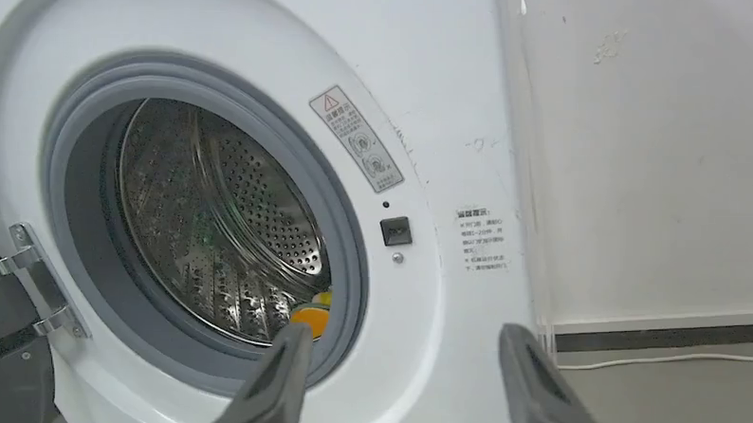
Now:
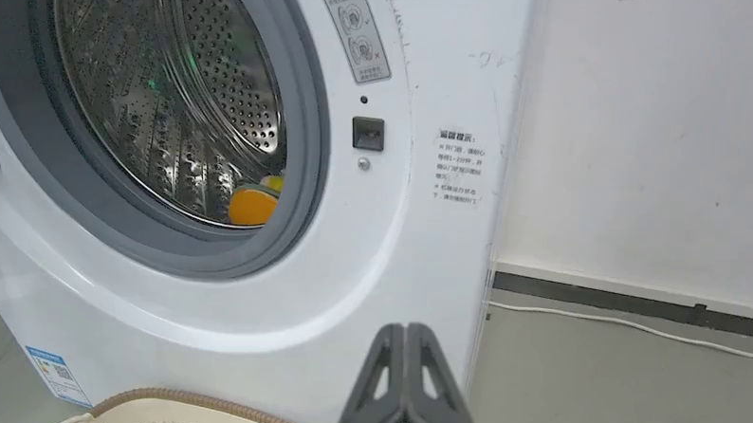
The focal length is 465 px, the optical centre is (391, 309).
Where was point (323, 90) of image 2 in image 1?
[350, 205]
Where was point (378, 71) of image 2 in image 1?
[392, 178]
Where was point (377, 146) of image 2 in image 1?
[406, 240]
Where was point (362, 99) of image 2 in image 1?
[384, 204]
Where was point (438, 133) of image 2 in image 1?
[456, 214]
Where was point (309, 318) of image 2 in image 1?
[379, 413]
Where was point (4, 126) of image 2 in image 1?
[93, 301]
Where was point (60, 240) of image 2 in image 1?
[147, 390]
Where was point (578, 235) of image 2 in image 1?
[628, 280]
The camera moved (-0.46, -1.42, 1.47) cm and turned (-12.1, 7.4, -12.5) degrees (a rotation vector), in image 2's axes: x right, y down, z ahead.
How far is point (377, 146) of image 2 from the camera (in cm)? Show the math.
In image 1: (406, 240)
Lens distortion: small
Corrected for the turn = (406, 240) rotated by (12.1, -7.4, 12.5) degrees = (372, 134)
Disparity in y = 134 - 146 = -12 px
Pixels from centre = 134 - 309 = -175 px
Depth = (focal length * move down - pixels from centre * move ahead) / disparity = (465 * (-1.42) - (-175) * 1.47) / (-12) = (-660.3 - (-257.25)) / (-12) = -403.05 / (-12) = 33.6 cm
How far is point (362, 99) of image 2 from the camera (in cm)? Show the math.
In image 1: (384, 204)
Lens distortion: small
Corrected for the turn = (384, 204) rotated by (12.1, -7.4, 12.5) degrees = (357, 88)
Disparity in y = 88 - 99 = -11 px
Pixels from centre = 88 - 309 = -221 px
Depth = (focal length * move down - pixels from centre * move ahead) / disparity = (465 * (-1.42) - (-221) * 1.47) / (-11) = (-660.3 - (-324.87)) / (-11) = -335.43 / (-11) = 30.5 cm
